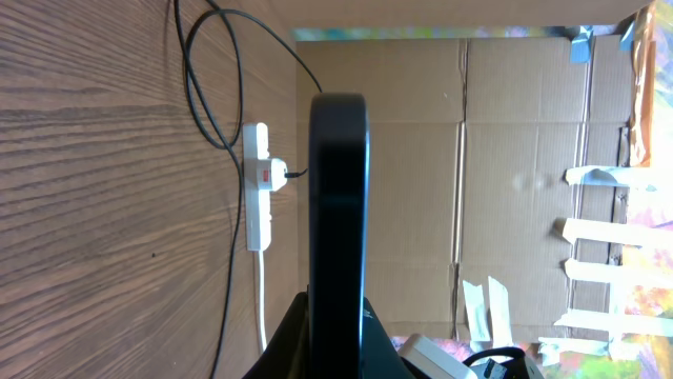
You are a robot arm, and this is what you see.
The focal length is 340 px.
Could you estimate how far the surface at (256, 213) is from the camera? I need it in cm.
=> 54.7 cm
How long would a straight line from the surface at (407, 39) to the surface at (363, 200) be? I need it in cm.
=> 93.9 cm
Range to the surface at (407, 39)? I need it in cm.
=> 89.2 cm
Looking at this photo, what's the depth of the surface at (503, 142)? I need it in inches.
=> 35.3 in
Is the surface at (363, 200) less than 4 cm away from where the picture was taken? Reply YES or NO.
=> NO
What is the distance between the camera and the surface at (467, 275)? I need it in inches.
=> 37.4 in
